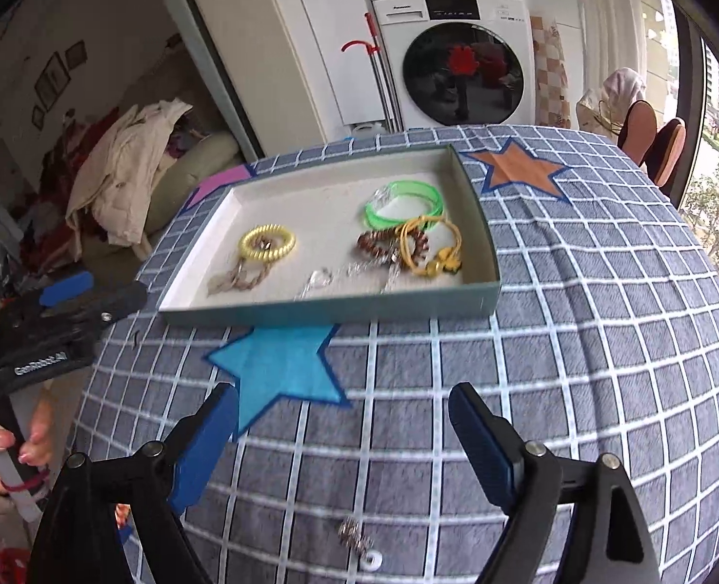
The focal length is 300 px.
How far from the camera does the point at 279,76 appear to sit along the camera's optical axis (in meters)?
0.797

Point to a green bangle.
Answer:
(401,203)

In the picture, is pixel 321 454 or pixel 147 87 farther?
pixel 147 87

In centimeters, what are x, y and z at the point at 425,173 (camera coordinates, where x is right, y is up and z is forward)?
(7.7, 13.7, 32.4)

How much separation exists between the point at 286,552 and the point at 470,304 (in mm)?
196

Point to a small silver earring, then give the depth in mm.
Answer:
(358, 542), 124 mm

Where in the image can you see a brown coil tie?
(392, 246)

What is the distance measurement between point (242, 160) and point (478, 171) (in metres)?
1.101

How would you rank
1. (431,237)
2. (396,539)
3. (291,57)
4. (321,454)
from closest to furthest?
(396,539), (321,454), (431,237), (291,57)

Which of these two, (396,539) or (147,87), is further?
(147,87)

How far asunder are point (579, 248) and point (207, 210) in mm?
487

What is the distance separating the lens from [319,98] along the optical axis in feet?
3.115

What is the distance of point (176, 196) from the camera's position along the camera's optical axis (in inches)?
32.53

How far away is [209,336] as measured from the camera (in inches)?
9.67

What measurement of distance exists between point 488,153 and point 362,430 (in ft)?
1.167

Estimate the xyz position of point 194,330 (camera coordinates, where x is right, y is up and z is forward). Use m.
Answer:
(-0.156, -0.036, 0.254)

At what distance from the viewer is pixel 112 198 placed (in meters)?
0.778

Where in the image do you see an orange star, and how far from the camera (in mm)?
[520,168], 305 mm

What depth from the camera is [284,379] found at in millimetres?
203

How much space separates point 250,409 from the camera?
0.631 ft

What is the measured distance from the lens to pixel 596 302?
0.178m

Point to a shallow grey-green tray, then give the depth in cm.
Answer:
(330,310), 20.6 cm

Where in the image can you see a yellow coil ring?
(267, 243)
